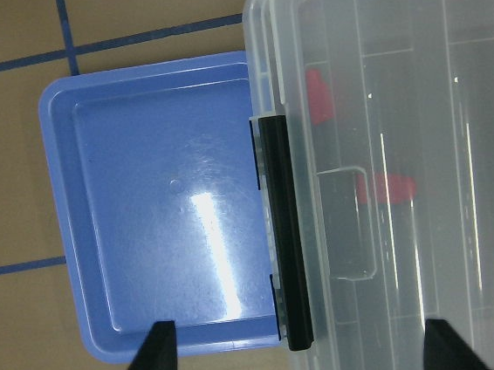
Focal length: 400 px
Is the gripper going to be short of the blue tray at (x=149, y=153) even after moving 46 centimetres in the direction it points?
no

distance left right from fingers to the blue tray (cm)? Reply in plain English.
Roughly 15.5 centimetres to the left.

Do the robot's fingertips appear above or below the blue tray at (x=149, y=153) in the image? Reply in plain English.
The robot's fingertips appear below the blue tray at (x=149, y=153) in the image.

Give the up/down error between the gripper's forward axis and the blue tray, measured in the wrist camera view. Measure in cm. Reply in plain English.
Offset is 5.4 centimetres up.

